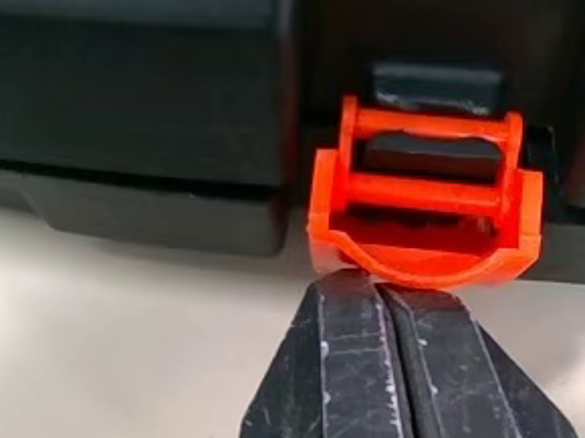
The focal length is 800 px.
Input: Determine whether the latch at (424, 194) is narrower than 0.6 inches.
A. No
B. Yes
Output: A.
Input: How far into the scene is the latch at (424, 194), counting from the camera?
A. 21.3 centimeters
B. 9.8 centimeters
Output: B.
